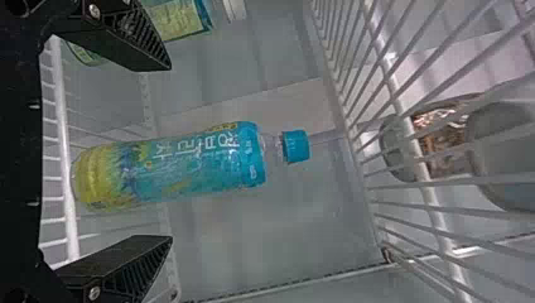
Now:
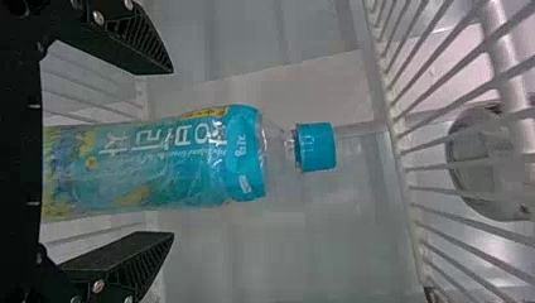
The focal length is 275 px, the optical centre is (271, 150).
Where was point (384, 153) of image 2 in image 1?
[345, 154]
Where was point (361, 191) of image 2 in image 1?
[331, 184]
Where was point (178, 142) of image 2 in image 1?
[207, 146]
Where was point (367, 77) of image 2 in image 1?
[328, 97]
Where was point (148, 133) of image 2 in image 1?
[185, 142]
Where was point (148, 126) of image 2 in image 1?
[184, 138]
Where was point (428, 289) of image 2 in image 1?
[383, 248]
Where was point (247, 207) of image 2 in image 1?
[243, 205]
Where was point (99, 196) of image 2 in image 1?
[152, 188]
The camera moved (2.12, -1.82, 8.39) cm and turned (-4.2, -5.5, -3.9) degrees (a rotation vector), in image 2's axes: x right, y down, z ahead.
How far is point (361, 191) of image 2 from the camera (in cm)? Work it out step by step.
In image 1: (331, 184)
Lens distortion: small
Without the rotation = (331, 184) rotated by (4.2, 5.5, 3.9) degrees = (357, 169)
Disparity in y = 169 - 191 = -22 px
Pixels from centre = 169 - 150 = 19 px
Depth = (focal length * move down - pixels from centre * move ahead) / disparity = (275 * (-1.82) - 19 * 8.39) / (-22) = (-500.5 - 159.41) / (-22) = -659.91 / (-22) = 30.0 cm
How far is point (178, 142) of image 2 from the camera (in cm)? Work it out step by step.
In image 1: (207, 146)
Lens distortion: small
Without the rotation = (207, 146) rotated by (4.2, 5.5, 3.9) degrees = (235, 123)
Disparity in x = 235 - 178 = 57 px
Pixels from centre = 235 - 271 = -36 px
Depth = (focal length * move right - pixels from centre * move ahead) / disparity = (275 * 2.12 - (-36) * 8.39) / 57 = (583 - (-302.04)) / 57 = 885.04 / 57 = 15.5 cm
